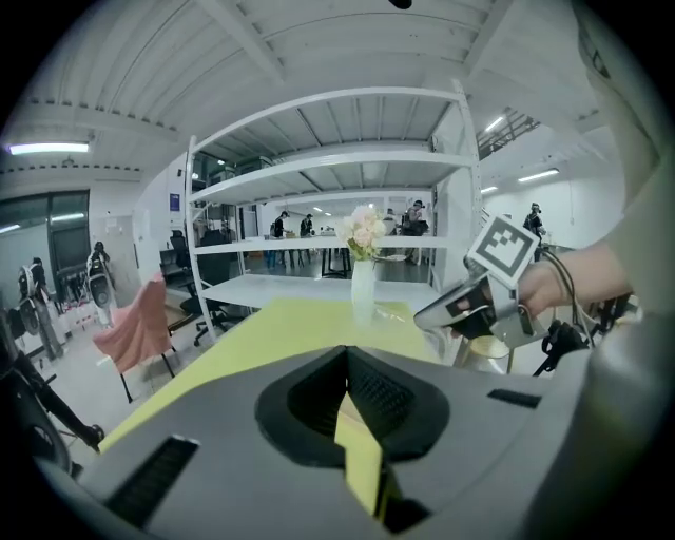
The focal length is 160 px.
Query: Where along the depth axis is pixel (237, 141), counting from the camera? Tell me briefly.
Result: 0.945 m, roughly.
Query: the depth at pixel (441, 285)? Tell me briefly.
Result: It's roughly 1.152 m from the lens.
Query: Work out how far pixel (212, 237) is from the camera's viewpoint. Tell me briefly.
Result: About 2.504 m from the camera.
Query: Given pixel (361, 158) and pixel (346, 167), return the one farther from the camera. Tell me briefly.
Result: The more distant is pixel (346, 167).
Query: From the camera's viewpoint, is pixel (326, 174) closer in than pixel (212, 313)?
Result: yes
